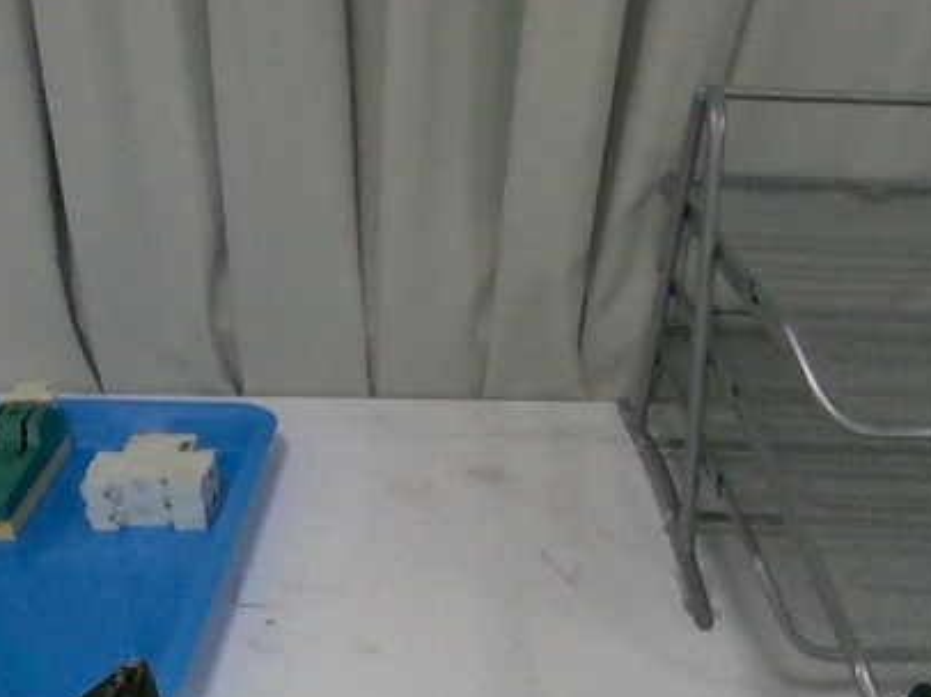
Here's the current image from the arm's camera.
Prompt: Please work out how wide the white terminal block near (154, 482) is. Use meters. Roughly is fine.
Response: 0.08 meters.

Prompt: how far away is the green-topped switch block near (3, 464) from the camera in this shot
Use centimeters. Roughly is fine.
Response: 60 centimeters.

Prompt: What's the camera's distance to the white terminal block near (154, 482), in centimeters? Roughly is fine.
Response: 58 centimeters.

